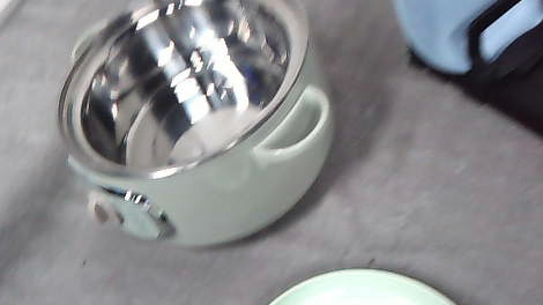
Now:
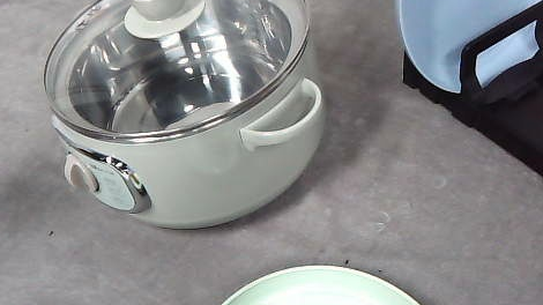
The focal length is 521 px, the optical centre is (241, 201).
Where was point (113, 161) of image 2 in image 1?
[133, 194]
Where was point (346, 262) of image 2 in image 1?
[371, 261]
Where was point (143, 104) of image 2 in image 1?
[153, 125]
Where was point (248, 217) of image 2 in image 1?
[270, 226]
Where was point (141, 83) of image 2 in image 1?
[146, 105]
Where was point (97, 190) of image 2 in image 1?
[122, 223]
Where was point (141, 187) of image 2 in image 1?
[163, 213]
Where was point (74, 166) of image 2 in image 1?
[97, 204]
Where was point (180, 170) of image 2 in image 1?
[196, 197]
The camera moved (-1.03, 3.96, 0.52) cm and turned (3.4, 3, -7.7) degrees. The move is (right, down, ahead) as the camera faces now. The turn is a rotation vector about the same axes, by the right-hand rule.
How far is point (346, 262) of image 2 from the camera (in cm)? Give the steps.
Match in image 1: (371, 261)
Lens distortion: small
Without the rotation = (371, 261) rotated by (-3.4, -3, 7.7) degrees = (332, 307)
Shift in y = 307 - 262 = 45 px
Pixels from centre = 307 - 201 = 106 px
Depth = (focal length · move down - pixels from centre · move ahead) / shift = (521 · 3.96 - 106 · 0.52) / 45 = (2063.16 - 55.12) / 45 = 2008.04 / 45 = 44.6 cm
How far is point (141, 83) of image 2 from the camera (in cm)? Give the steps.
Match in image 1: (146, 105)
Lens distortion: small
Without the rotation = (146, 105) rotated by (-3.4, -3, 7.7) degrees = (130, 122)
Shift in y = 122 - 83 = 39 px
Pixels from centre = 122 - 201 = -79 px
Depth = (focal length · move down - pixels from centre · move ahead) / shift = (521 · 3.96 - (-79) · 0.52) / 39 = (2063.16 - (-41.08)) / 39 = 2104.24 / 39 = 54.0 cm
